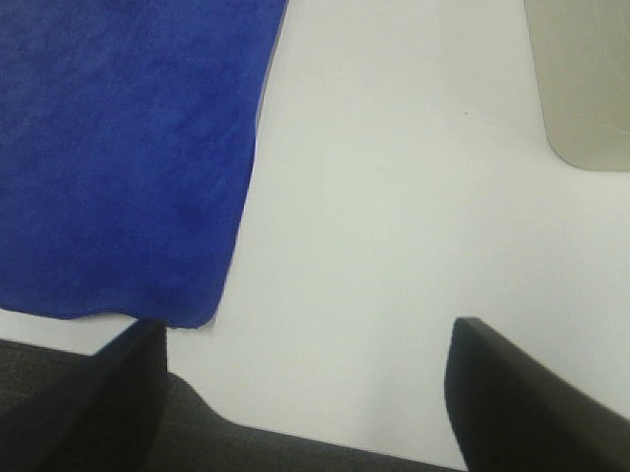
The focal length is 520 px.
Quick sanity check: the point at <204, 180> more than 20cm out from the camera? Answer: yes
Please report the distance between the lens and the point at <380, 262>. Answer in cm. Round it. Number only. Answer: 40
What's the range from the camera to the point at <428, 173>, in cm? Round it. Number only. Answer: 43
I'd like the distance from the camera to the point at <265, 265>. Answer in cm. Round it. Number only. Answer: 40
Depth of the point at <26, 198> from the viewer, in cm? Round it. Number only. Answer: 42
